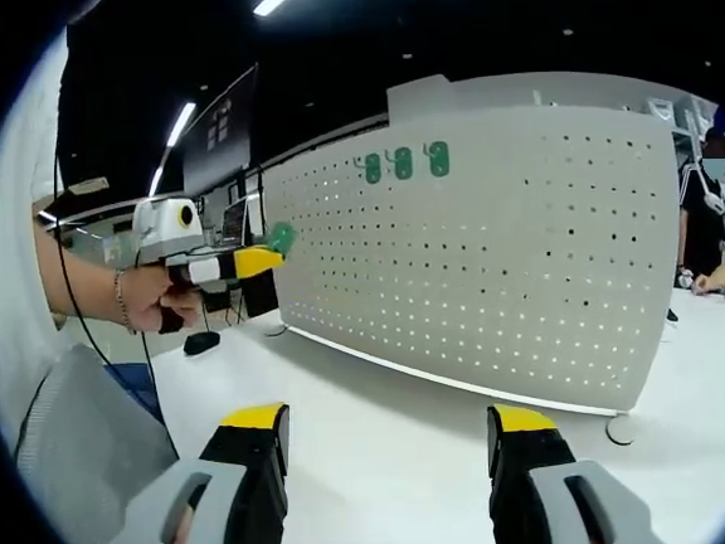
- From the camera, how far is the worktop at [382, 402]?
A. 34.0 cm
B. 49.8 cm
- A
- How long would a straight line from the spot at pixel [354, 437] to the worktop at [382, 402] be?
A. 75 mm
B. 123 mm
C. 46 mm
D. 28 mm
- A
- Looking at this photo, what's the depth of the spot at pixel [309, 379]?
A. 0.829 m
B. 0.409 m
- B
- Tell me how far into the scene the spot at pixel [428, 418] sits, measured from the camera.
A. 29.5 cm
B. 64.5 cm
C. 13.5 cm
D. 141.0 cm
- A
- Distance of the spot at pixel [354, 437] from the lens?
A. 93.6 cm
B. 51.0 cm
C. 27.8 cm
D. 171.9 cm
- C
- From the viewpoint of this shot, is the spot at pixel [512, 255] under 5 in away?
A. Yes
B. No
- B
